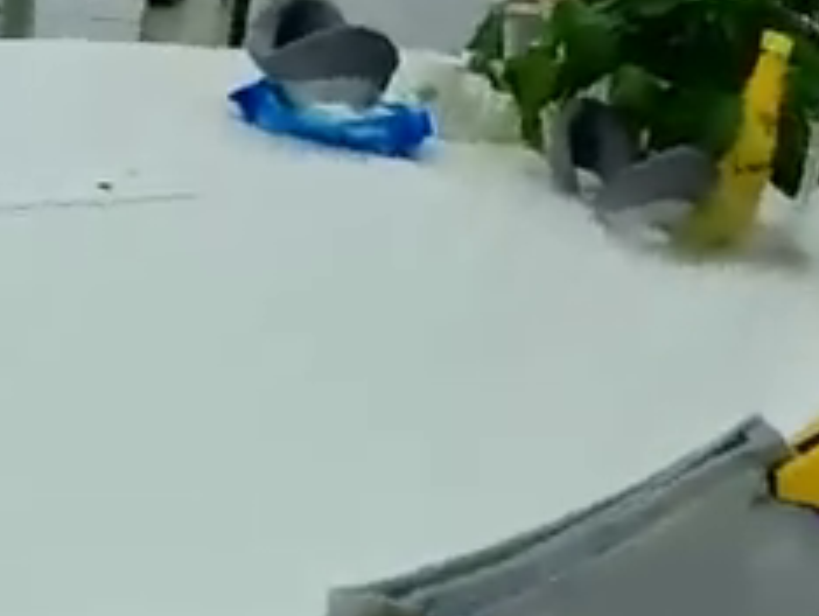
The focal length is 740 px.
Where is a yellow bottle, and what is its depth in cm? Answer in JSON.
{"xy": [722, 218], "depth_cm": 62.8}
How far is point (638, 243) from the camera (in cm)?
58.0
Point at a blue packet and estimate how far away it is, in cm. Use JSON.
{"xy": [390, 131], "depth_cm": 62.6}
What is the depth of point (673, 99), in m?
0.606
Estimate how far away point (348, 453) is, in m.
0.248
